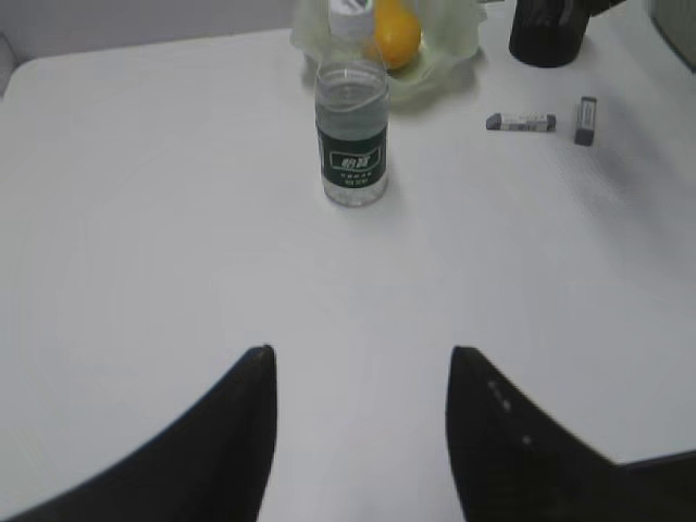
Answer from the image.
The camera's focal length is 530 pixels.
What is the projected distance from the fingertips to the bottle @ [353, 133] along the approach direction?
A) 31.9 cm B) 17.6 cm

A

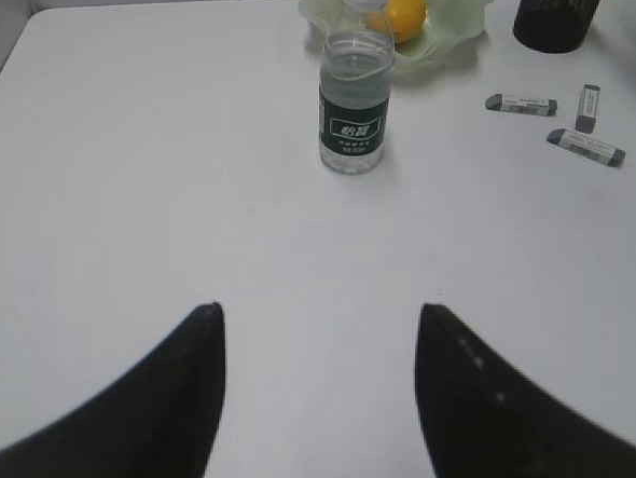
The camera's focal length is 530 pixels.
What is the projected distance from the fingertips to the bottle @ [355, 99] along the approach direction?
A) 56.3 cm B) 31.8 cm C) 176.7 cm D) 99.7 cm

B

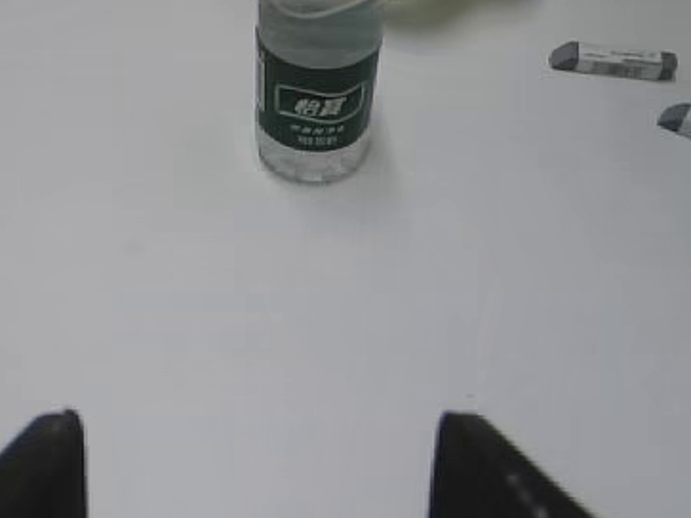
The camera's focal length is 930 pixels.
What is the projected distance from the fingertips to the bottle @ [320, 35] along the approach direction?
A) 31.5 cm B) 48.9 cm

A

